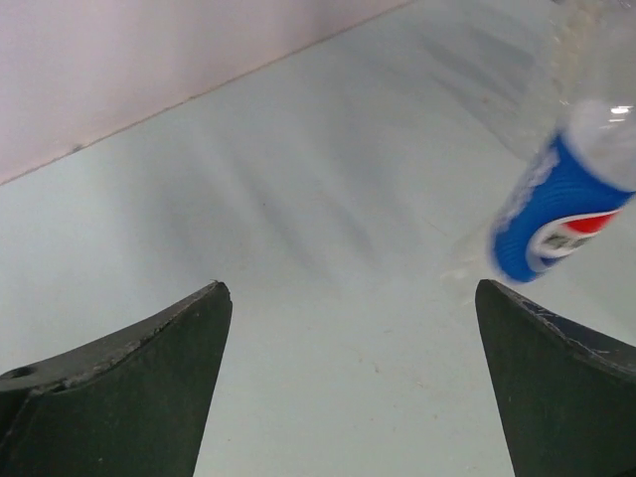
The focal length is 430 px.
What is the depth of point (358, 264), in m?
0.442
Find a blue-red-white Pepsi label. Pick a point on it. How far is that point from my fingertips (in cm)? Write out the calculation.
Where the fingertips would meet: pixel (348, 290), depth ≈ 14.9 cm
Blue-red-white Pepsi label: pixel (561, 206), depth ≈ 20.0 cm
Forward = object depth − fingertip depth = 20.0 − 14.9 = 5.1 cm
Right of the fingertips ≈ 9.9 cm
Down from the fingertips ≈ -3.3 cm
Total distance = √(forward² + right² + down²) = √(5.1² + 9.9² + (-3.3)²) = 11.6 cm
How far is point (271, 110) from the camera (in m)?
0.600
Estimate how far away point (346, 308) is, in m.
0.415
